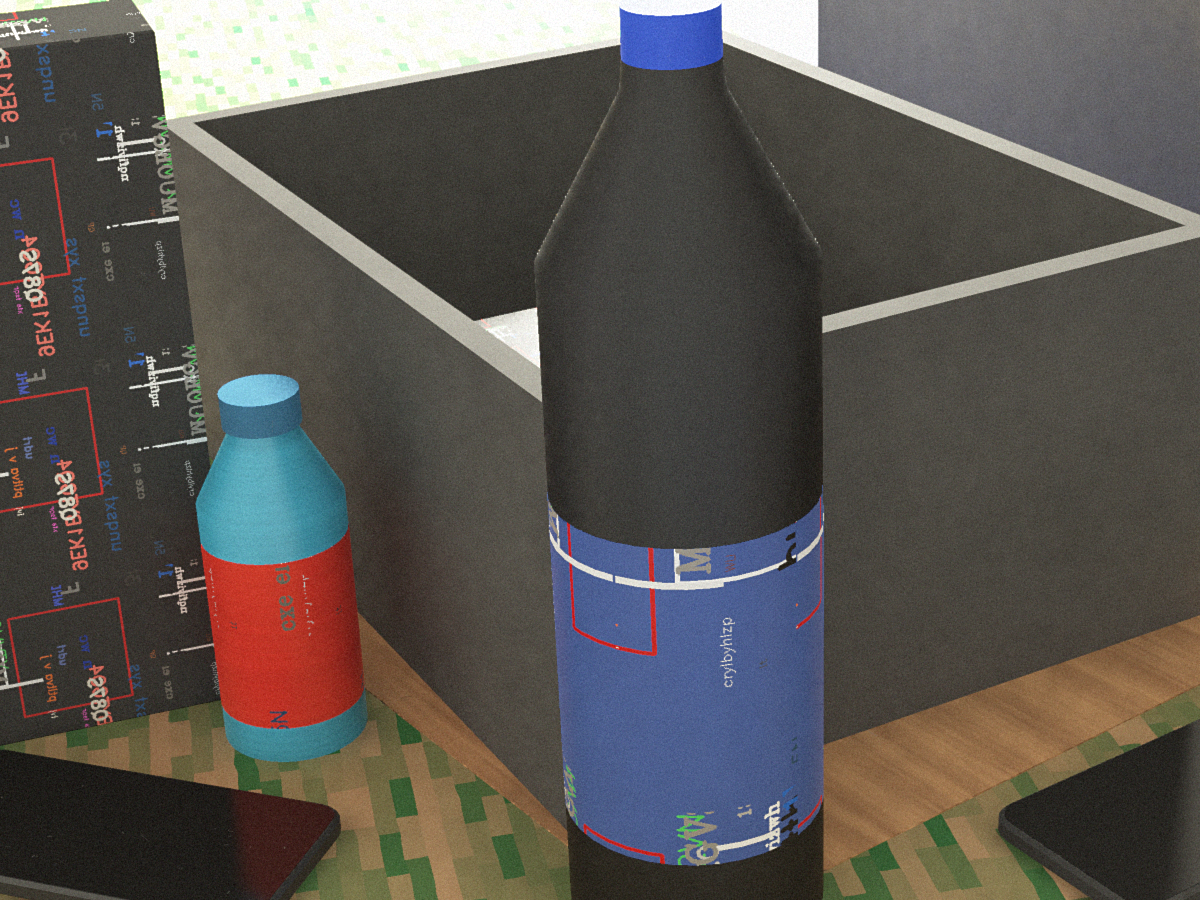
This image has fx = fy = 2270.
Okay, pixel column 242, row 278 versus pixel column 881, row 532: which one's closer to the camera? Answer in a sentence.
That would be pixel column 881, row 532.
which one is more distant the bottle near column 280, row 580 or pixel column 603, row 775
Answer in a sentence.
The farther one is the bottle near column 280, row 580.
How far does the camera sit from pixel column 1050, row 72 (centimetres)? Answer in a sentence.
That's 184.9cm.
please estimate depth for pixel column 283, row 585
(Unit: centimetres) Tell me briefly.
Looks like 84.4cm.
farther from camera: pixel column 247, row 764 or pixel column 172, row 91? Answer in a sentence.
Pixel column 172, row 91, it's more distant.
